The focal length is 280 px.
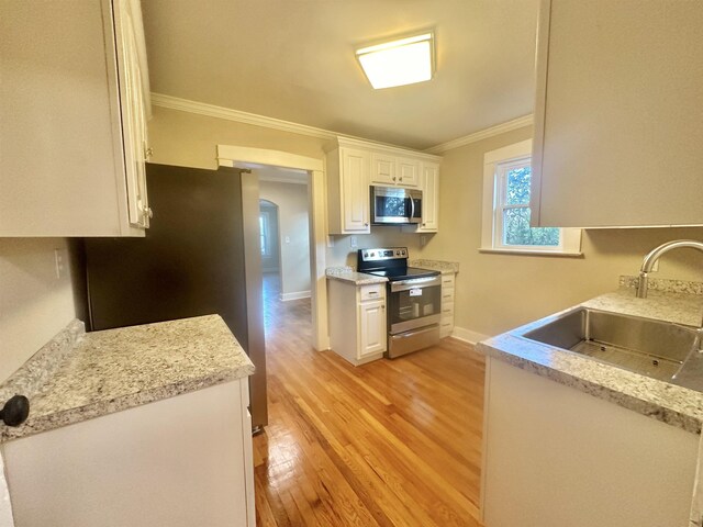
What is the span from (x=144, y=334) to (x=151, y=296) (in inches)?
14.6

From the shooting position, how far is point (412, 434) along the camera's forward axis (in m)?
1.91

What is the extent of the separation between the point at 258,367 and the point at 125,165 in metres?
1.47

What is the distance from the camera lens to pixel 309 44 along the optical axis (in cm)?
165

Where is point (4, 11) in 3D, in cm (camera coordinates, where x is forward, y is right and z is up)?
(62, -77, 56)

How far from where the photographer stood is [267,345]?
3.50 metres

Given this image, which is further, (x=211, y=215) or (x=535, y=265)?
(x=535, y=265)

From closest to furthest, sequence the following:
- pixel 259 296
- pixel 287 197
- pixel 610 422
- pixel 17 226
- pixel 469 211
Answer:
1. pixel 17 226
2. pixel 610 422
3. pixel 259 296
4. pixel 469 211
5. pixel 287 197

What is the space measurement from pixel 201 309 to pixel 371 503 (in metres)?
1.40

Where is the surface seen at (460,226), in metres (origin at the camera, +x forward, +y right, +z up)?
(3.52, 1.37, 0.46)

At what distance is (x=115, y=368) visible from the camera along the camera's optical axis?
91 cm

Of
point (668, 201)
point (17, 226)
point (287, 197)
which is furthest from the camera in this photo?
point (287, 197)

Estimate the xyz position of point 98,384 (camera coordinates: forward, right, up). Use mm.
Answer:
(807, -728, -349)

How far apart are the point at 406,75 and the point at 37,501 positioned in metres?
2.45

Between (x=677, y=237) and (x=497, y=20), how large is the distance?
1.95 meters

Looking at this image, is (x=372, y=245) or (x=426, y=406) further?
(x=372, y=245)

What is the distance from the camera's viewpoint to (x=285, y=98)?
2.28 meters

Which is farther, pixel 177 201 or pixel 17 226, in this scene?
pixel 177 201

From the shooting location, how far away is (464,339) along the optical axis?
3.53 metres

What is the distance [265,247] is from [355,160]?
283 inches

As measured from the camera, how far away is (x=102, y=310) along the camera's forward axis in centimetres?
142

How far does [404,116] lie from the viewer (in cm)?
270

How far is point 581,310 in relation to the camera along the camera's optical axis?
5.11 ft
